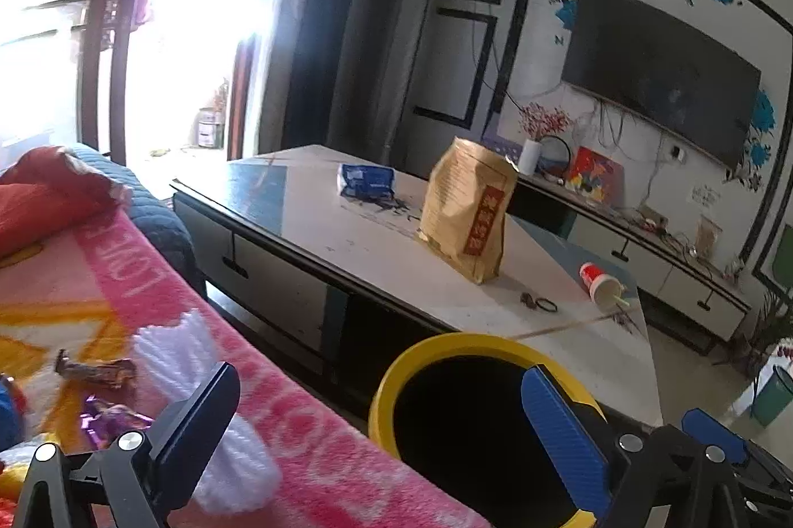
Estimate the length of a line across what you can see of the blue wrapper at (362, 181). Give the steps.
Physical size ~ 15.6 cm
Edges: (337, 181), (393, 183)
Size in pixels = sqrt((393 - 337)**2 + (183 - 181)**2) = 56 px
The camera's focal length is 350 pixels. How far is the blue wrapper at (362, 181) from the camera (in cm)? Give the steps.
Depth = focal length * physical size / size in pixels = 350 * 15.6 / 56 = 97.5 cm
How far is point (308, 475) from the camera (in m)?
0.19
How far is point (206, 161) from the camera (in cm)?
234.1
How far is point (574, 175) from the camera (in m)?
1.80
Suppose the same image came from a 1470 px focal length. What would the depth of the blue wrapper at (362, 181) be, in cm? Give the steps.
Depth = focal length * physical size / size in pixels = 1470 * 15.6 / 56 = 409.5 cm
